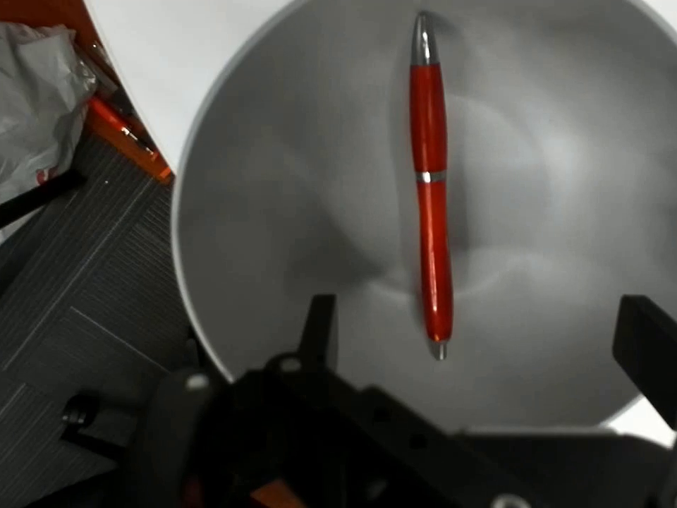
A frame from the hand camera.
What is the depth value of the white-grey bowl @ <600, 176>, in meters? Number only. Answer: 0.198
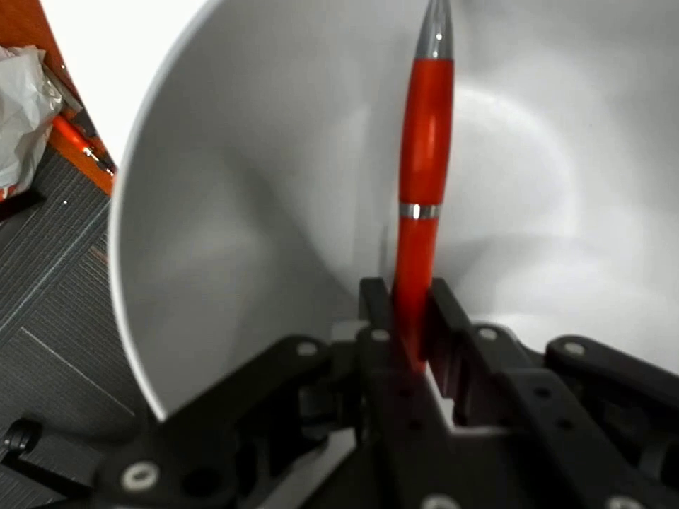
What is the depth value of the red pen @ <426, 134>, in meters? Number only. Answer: 0.138
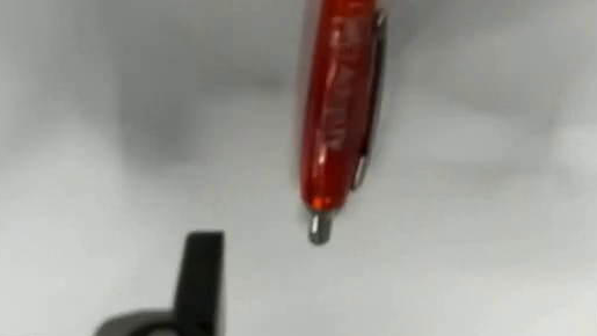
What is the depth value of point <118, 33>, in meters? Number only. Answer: 0.173
